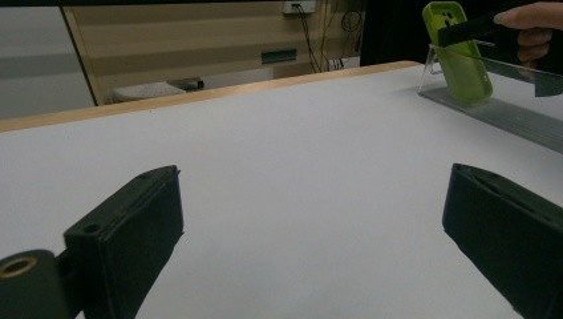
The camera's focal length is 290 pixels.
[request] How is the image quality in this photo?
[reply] The picture is somewhat grainy and soft, with dim indoor lighting.
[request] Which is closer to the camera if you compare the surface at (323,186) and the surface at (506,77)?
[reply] the surface at (323,186)
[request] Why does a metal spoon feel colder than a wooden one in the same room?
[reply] Metal conducts heat away from your hand faster than wood does, so it feels colder even at the same temperature.
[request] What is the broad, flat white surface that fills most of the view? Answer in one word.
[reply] Table
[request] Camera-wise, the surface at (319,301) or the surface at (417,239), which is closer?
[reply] the surface at (319,301)
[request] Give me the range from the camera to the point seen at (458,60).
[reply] 37.8 centimeters
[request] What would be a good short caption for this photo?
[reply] Gripper over a white tabletop
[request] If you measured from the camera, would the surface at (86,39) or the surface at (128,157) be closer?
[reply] the surface at (128,157)
